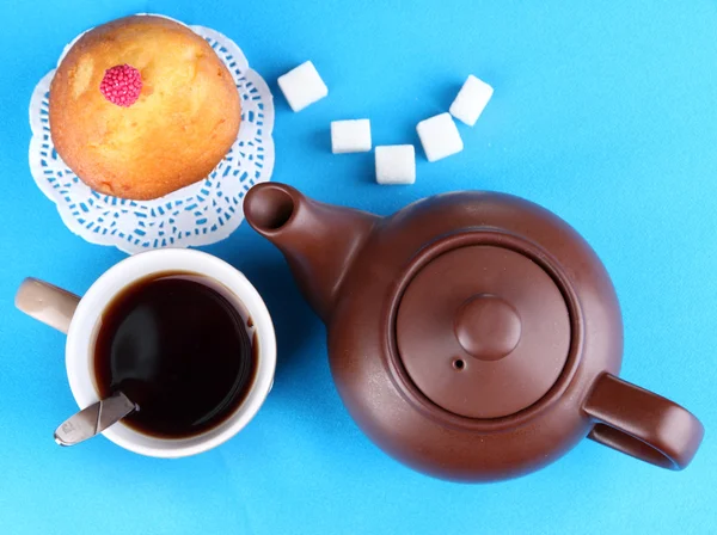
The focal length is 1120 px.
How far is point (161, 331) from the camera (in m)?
0.50
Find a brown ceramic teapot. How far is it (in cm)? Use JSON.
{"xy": [470, 333], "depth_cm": 39.2}
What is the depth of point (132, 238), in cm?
52.6
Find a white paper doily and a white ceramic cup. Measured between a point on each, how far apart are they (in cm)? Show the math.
White paper doily: pixel (181, 205), depth: about 52.4 cm
White ceramic cup: pixel (90, 325), depth: about 47.4 cm
Gap across the image: about 6.1 cm
Depth gap = 52.4 - 47.4 = 5.0 cm
Distance = sqrt(gap across the image^2 + depth gap^2) = sqrt(6.1^2 + 5.0^2) = 7.9 cm
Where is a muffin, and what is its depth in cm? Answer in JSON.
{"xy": [142, 109], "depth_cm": 47.2}
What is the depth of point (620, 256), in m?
0.54
